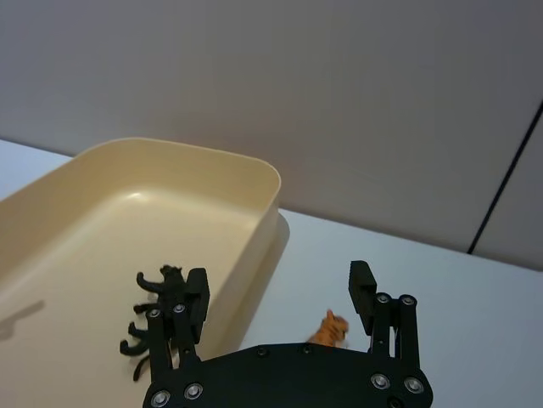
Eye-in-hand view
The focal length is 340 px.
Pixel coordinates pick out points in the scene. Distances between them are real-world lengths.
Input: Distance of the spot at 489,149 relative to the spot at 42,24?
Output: Straight line: 0.513 metres.
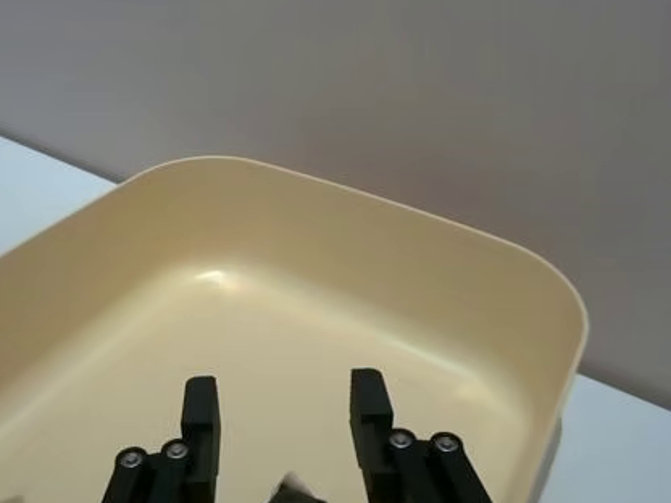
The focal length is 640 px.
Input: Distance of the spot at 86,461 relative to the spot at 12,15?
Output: Straight line: 0.339 metres.
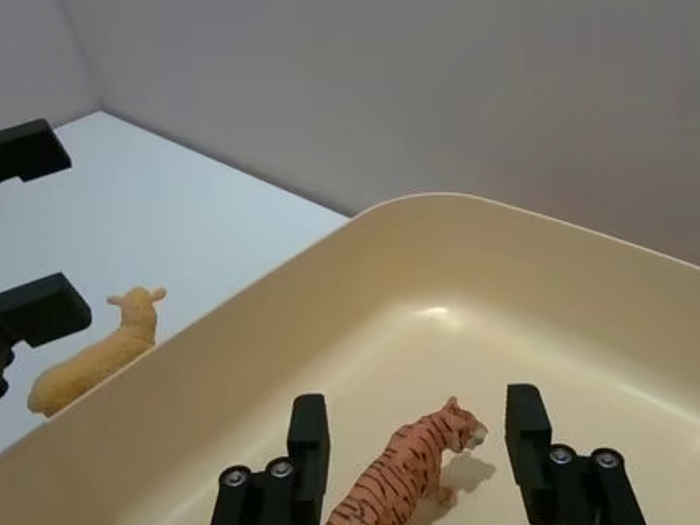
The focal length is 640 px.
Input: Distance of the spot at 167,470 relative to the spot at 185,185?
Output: Straight line: 0.327 metres.
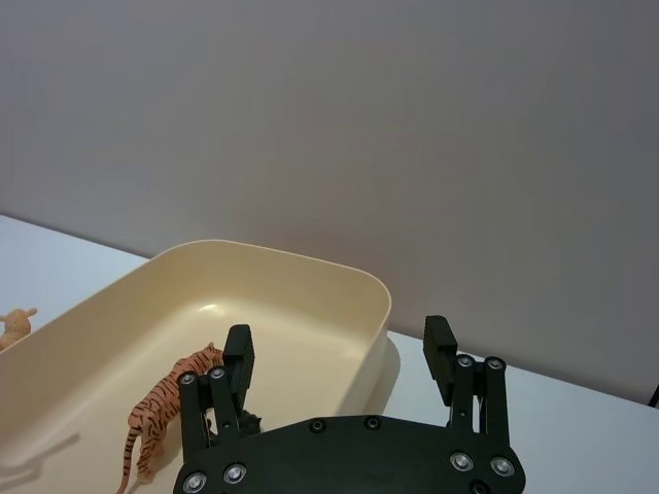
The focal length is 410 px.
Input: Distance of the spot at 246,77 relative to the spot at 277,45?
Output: Straight line: 0.043 metres.
